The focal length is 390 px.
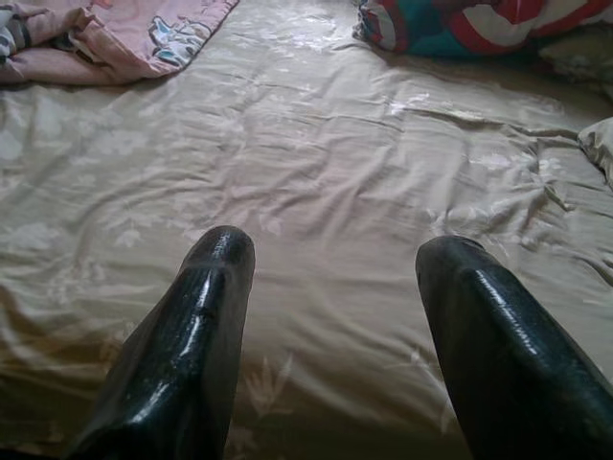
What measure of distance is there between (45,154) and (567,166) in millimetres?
901

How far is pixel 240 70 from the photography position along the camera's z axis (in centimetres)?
79.7

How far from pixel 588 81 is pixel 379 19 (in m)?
0.562

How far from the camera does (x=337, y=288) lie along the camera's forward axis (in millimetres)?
458

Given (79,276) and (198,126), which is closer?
(79,276)

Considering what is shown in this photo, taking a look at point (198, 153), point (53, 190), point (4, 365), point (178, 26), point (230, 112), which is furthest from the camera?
point (178, 26)

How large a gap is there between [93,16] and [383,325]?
0.699m

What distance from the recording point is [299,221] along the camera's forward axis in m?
0.523

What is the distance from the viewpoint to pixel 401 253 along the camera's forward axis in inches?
20.23

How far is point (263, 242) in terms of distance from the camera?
489 millimetres

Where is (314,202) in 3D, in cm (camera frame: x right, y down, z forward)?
(1.1, -3.6, 55.5)

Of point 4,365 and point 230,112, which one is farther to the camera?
point 230,112

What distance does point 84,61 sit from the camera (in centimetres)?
65.8

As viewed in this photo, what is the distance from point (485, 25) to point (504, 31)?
0.052 metres

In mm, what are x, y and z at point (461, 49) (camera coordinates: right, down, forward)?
(383, -444, 952)

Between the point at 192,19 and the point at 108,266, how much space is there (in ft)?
2.247

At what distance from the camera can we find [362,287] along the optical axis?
1.530 feet

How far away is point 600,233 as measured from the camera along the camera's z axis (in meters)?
0.623

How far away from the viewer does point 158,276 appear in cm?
43.2

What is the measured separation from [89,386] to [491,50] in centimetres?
107.5

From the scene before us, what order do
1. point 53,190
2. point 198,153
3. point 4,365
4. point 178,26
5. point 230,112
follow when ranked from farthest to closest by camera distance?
1. point 178,26
2. point 230,112
3. point 198,153
4. point 53,190
5. point 4,365

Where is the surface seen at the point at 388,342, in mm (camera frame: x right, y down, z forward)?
(89, 125, 421)

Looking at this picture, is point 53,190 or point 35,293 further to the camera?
point 53,190
